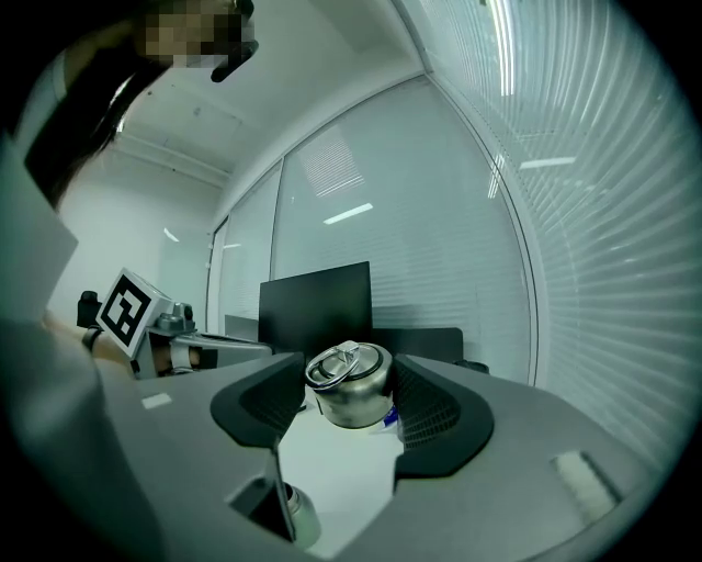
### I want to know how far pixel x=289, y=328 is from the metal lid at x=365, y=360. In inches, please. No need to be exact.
25 inches

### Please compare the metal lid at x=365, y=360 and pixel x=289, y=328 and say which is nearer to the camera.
the metal lid at x=365, y=360

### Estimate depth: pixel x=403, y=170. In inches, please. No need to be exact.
25 inches

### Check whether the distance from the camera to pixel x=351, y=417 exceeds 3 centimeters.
yes

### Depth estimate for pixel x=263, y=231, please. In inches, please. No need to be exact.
48 inches

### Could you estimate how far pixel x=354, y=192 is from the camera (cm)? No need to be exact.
76 centimeters

